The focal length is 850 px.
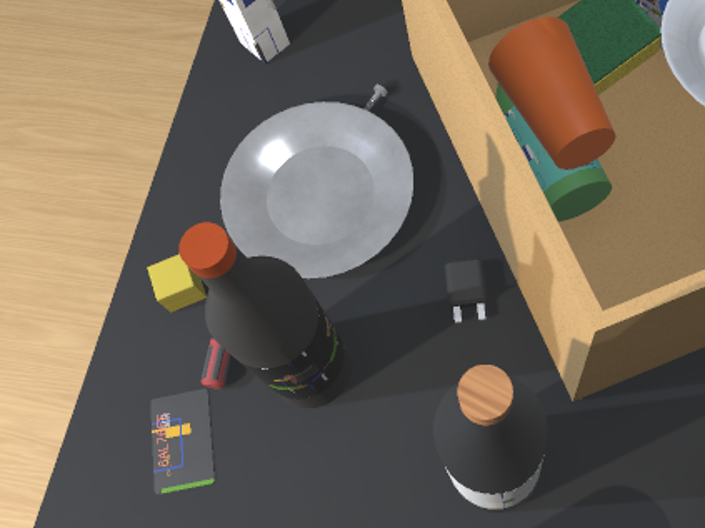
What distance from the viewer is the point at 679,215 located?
783 millimetres

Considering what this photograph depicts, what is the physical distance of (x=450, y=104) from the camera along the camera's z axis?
76.5 centimetres

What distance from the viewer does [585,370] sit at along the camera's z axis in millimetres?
642

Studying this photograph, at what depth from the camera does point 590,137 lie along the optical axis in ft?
2.135

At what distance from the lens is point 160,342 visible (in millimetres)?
832

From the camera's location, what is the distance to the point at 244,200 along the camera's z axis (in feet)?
2.811

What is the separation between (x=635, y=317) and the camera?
0.546m
